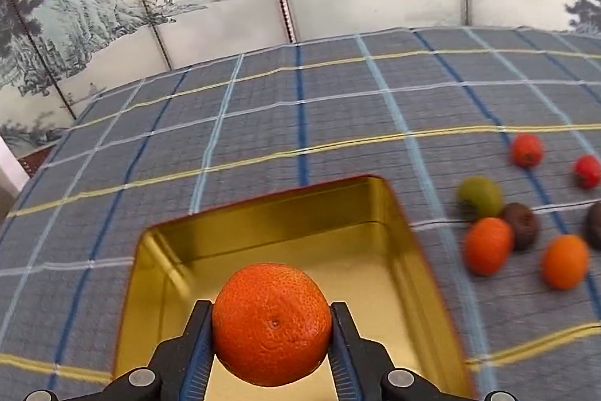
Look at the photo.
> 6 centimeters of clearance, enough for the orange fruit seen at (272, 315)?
yes
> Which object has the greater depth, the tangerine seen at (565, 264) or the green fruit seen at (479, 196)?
Out of the tangerine seen at (565, 264) and the green fruit seen at (479, 196), the one further from the camera is the green fruit.
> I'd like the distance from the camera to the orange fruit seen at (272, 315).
The scene depth at the orange fruit seen at (272, 315) is 10.0 centimeters.
